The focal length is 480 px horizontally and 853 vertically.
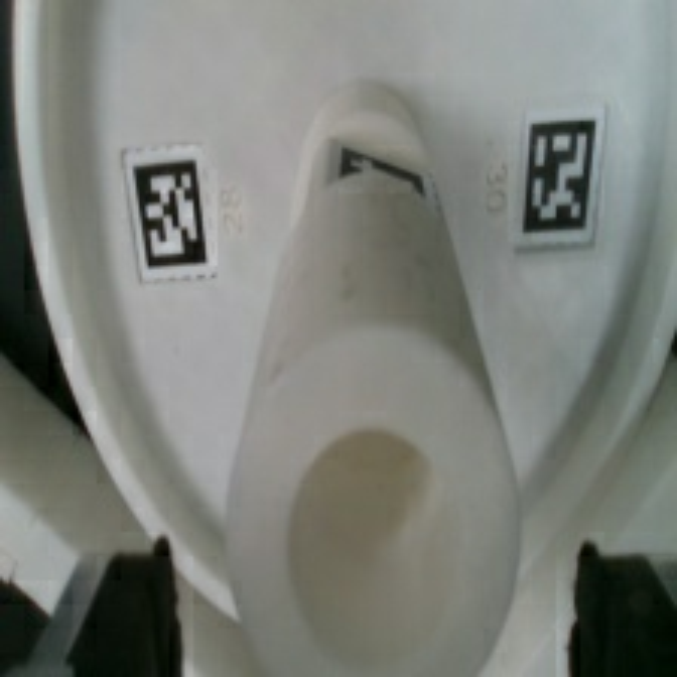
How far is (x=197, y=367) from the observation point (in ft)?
0.57

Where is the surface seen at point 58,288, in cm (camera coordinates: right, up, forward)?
(-9.0, 0.8, 15.2)

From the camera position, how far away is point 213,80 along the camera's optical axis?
148 mm

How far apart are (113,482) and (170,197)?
0.209 feet

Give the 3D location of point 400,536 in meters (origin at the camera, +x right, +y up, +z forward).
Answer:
(0.010, -0.021, 0.086)

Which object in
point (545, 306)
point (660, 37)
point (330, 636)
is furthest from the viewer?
point (545, 306)

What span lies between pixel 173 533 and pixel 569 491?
148mm

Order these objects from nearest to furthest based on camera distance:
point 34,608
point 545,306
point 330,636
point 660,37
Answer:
1. point 330,636
2. point 660,37
3. point 545,306
4. point 34,608

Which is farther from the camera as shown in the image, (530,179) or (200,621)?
(200,621)

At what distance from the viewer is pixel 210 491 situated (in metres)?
0.19

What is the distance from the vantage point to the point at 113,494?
0.566ft

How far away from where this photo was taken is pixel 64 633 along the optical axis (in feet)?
0.22

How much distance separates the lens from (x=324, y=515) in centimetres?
8.3

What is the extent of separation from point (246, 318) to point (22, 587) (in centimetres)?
9.0

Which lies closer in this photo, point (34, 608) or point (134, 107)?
point (134, 107)

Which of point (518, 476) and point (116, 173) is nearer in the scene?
point (116, 173)

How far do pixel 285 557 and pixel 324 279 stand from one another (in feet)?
0.08

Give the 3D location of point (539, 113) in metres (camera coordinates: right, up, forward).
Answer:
(0.061, 0.039, 0.150)

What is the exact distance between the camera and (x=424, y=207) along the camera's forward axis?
0.10 metres

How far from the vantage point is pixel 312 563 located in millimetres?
79

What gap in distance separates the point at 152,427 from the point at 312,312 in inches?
5.01

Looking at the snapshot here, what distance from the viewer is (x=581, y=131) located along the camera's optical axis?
0.15 metres

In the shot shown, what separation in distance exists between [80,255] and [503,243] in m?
0.14
